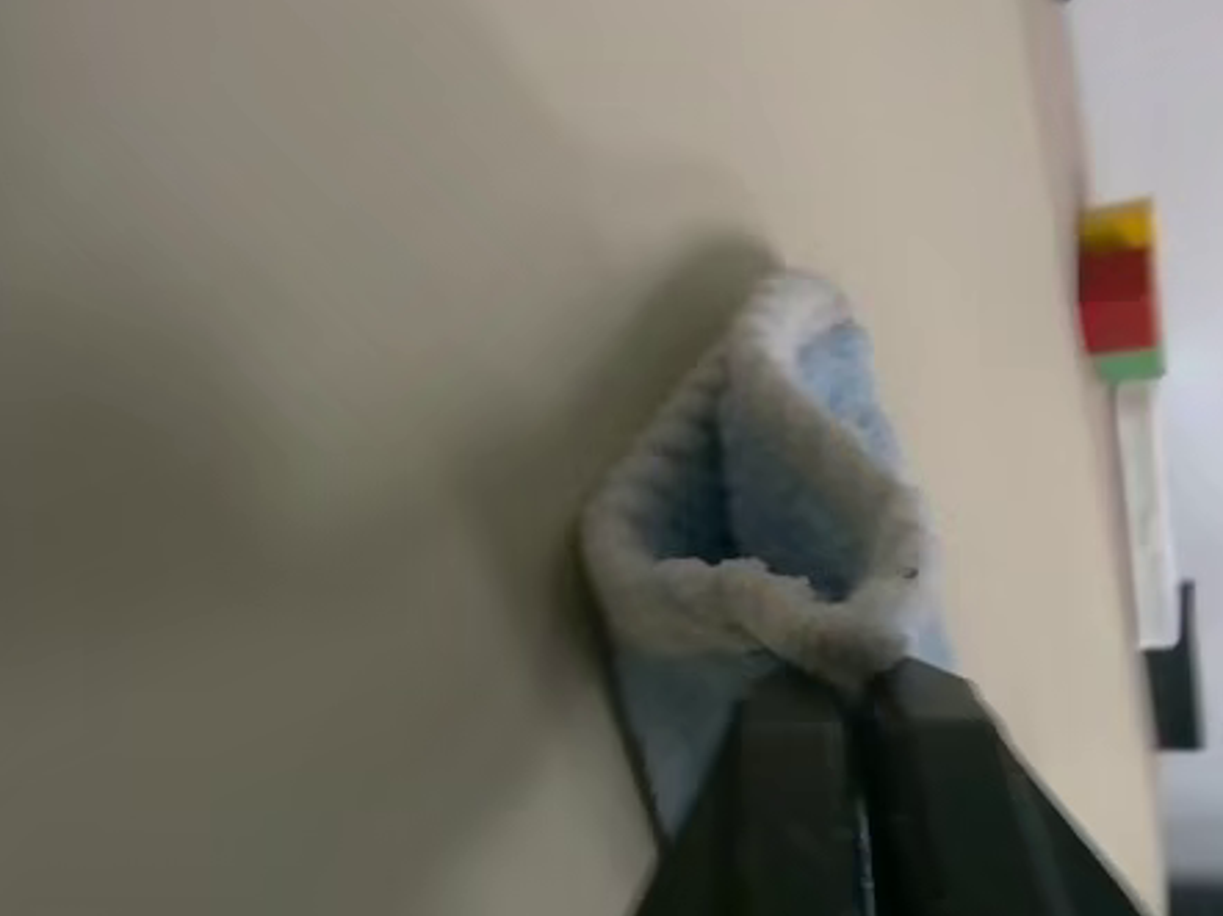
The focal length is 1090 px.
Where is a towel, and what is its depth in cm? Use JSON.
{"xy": [756, 541], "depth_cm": 11.0}
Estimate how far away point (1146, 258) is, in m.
0.562
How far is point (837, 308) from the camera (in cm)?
13.2
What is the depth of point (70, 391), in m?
0.065
